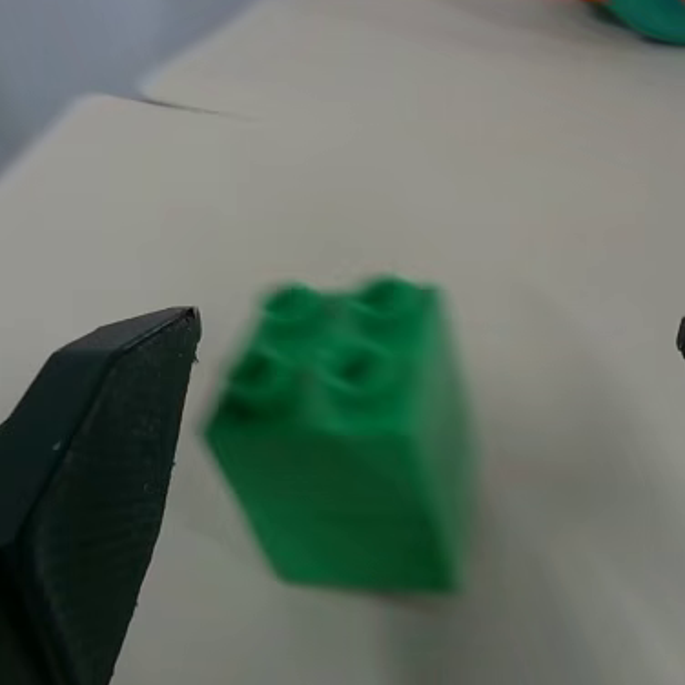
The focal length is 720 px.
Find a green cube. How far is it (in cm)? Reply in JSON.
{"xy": [343, 432], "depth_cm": 10.5}
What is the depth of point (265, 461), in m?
0.11
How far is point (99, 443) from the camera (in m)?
0.07
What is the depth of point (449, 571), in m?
0.12
